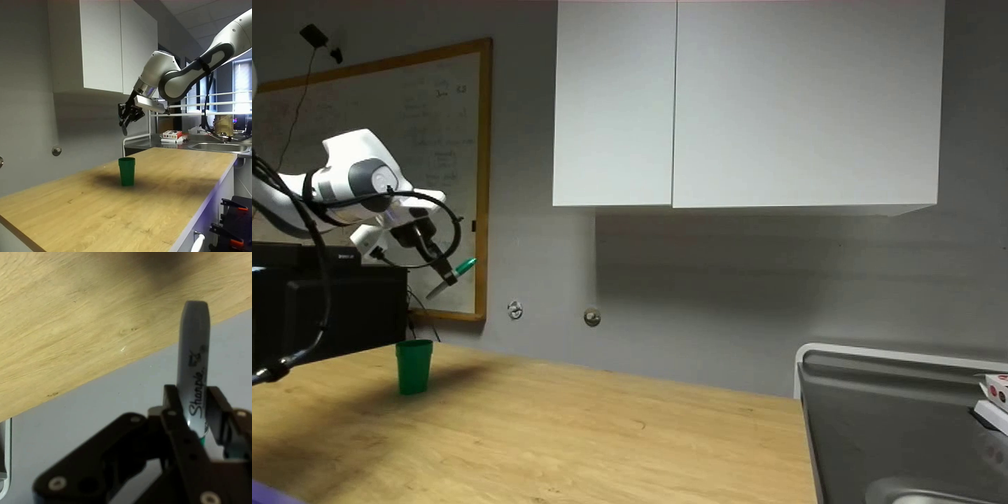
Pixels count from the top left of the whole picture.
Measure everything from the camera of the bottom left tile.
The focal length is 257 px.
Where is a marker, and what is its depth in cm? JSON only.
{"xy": [193, 354], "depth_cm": 15.6}
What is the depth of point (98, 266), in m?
0.341
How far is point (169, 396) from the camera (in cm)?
14.8
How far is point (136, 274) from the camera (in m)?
0.364
